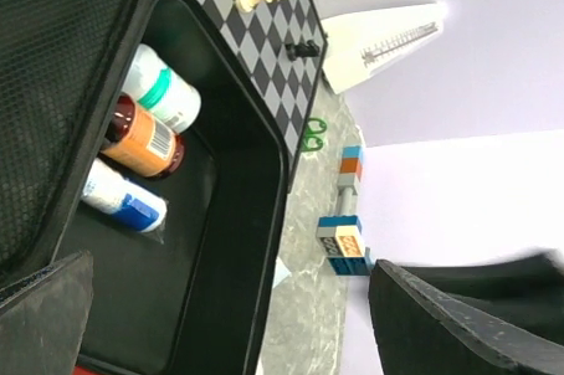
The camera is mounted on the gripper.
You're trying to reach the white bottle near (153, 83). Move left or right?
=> left
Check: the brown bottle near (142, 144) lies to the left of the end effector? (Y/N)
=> Y
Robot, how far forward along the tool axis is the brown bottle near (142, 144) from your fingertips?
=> 17.0 centimeters
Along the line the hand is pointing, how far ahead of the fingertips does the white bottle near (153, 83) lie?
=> 21.4 centimeters
